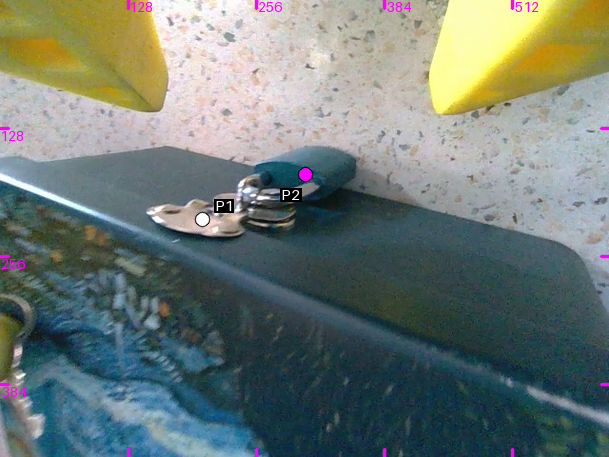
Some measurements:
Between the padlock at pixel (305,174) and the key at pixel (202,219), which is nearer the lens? The key.
